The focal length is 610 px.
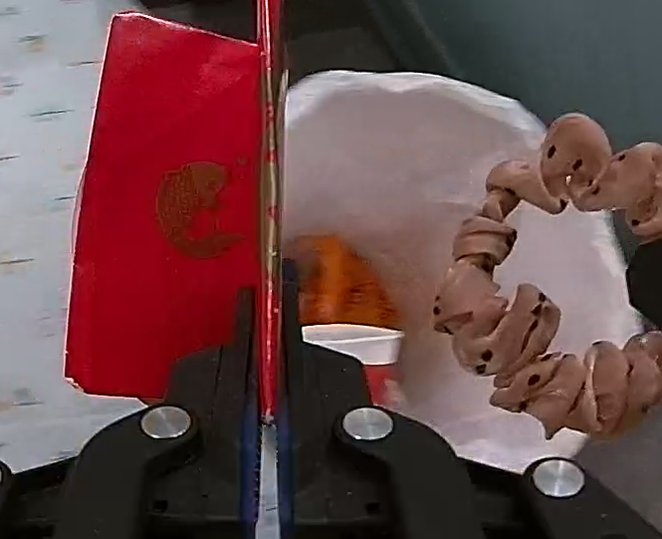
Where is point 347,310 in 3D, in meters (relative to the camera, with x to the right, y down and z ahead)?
(0.014, 0.033, 0.492)

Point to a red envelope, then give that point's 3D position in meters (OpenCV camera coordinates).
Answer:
(171, 212), at (-0.032, -0.011, 0.122)

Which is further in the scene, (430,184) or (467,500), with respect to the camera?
(430,184)

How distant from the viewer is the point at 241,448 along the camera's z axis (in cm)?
8.3

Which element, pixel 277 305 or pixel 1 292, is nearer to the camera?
pixel 277 305

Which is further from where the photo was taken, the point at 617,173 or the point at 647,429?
the point at 647,429

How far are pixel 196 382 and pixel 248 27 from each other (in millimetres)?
993

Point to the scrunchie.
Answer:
(555, 284)

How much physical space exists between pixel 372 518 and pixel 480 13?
625 mm

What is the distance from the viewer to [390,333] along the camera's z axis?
41.7 cm

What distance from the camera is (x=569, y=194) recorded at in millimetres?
137

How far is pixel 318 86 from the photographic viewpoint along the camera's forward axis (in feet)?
1.090

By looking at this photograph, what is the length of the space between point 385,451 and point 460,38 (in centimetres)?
62.0

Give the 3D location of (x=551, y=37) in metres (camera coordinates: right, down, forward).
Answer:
(0.236, -0.230, 0.578)

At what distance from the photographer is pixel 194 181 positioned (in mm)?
124

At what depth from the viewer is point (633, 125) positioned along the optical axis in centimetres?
56.7

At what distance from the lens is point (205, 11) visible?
972 millimetres

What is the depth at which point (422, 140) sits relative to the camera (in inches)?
16.13

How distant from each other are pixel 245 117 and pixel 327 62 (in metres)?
0.927
